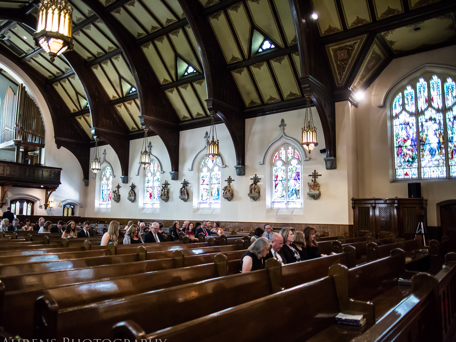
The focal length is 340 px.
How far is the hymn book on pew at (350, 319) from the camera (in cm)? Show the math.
Opposite edges: (334, 318), (366, 321)
Real span ≈ 22.3 cm
Apparent span = √((366 − 334)² + (321 − 318)²) = 32 px
Distance = focal length × real span / apparent span = 340 × 22.3 / 32 = 236.9 cm
